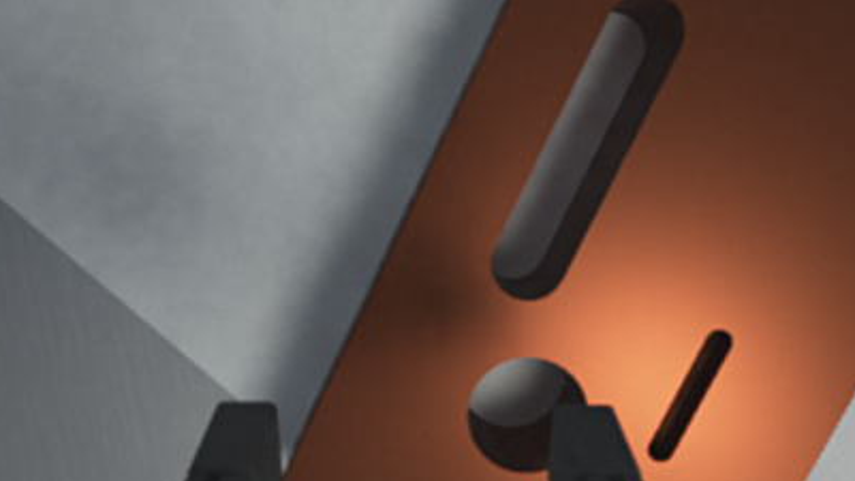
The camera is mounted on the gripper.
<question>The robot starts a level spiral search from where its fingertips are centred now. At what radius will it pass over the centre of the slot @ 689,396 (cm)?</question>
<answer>6.2</answer>
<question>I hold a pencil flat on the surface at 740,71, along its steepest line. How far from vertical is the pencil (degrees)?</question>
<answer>90</answer>
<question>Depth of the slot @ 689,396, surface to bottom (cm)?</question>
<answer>0.7</answer>
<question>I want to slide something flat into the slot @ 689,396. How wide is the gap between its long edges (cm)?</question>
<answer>0.7</answer>
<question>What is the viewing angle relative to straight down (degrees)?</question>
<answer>9</answer>
